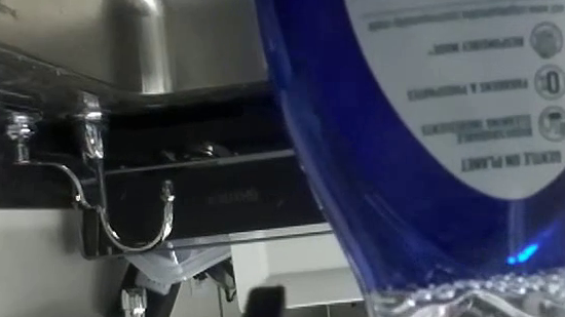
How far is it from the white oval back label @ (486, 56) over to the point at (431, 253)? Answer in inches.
Straight line: 1.9 in.
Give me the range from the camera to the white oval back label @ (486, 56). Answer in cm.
Estimated at 17.6 cm.
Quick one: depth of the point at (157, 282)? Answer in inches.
That's 38.2 in.
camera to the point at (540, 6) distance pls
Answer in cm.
It's 17.8 cm away.
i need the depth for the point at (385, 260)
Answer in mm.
About 186 mm.
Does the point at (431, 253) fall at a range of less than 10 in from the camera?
Yes.
